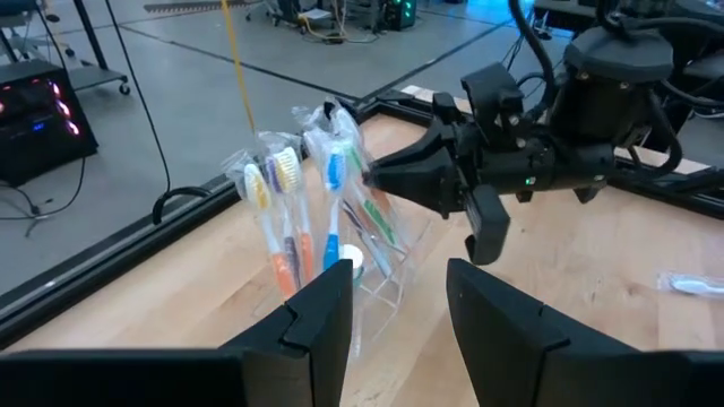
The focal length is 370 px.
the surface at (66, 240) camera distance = 1.6 m.
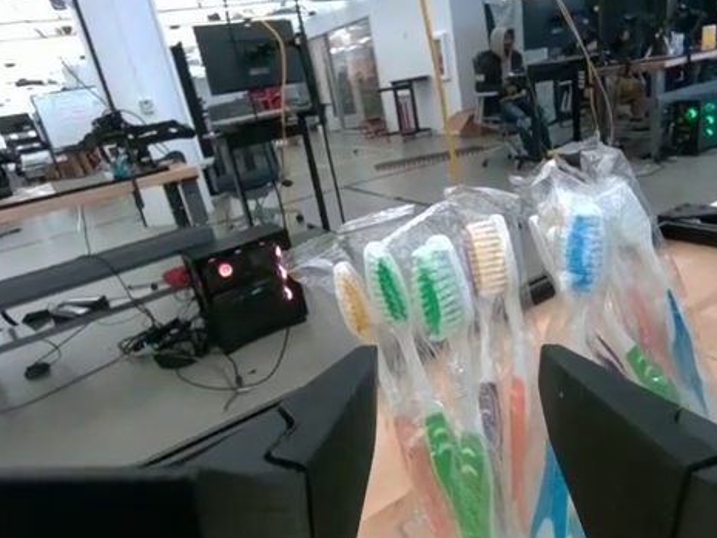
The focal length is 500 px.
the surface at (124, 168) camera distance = 2.5 m.
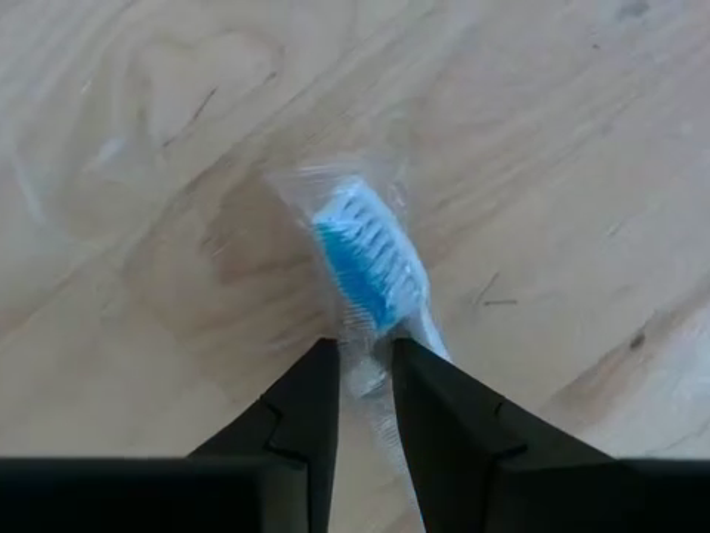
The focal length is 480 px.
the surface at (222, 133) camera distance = 0.1 m.
